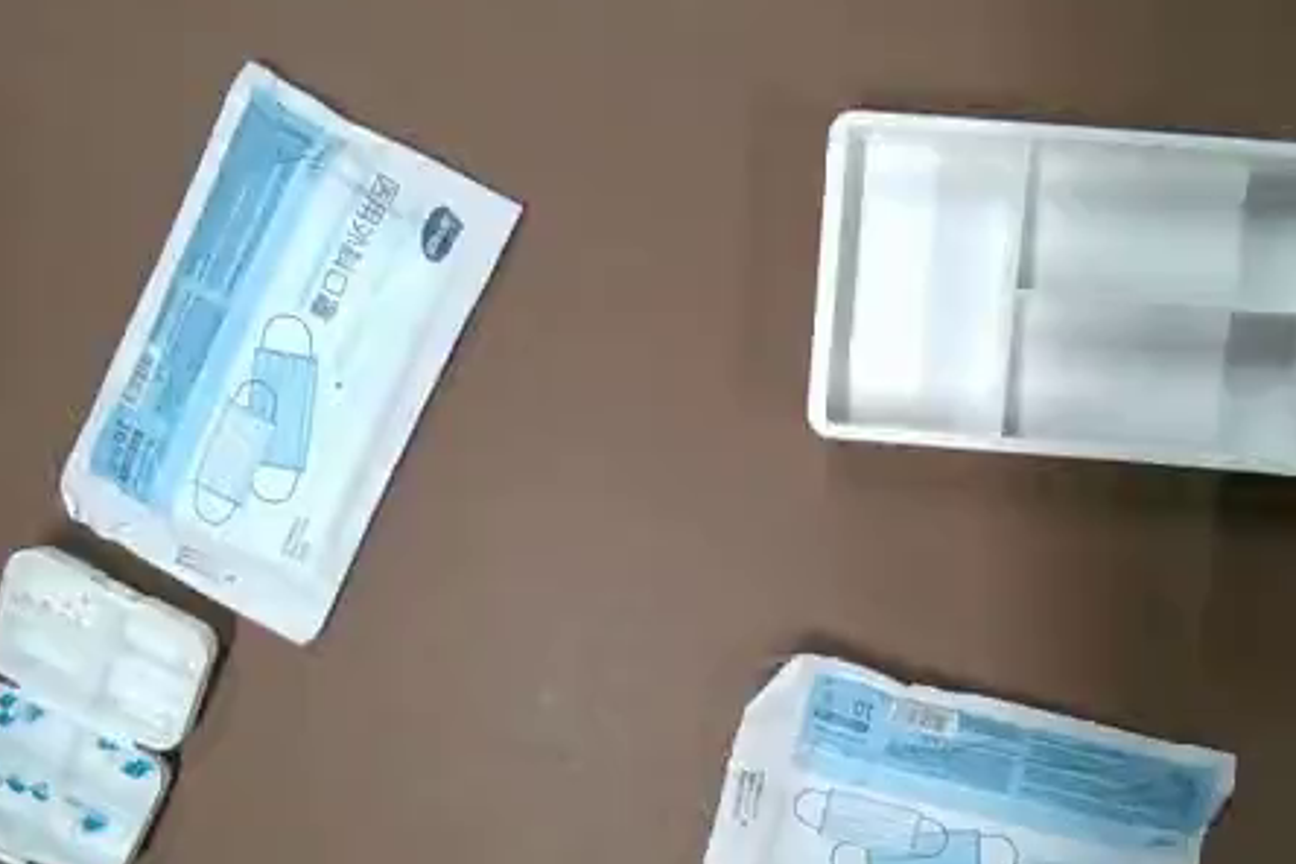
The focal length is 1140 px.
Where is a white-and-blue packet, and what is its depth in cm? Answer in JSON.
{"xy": [296, 342], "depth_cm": 55.3}
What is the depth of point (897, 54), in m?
0.525
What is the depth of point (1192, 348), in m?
0.536
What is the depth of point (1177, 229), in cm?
52.8
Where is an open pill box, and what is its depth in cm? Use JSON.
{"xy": [68, 725], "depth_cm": 58.7}
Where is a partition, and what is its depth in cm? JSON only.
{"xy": [1090, 296], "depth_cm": 53.3}
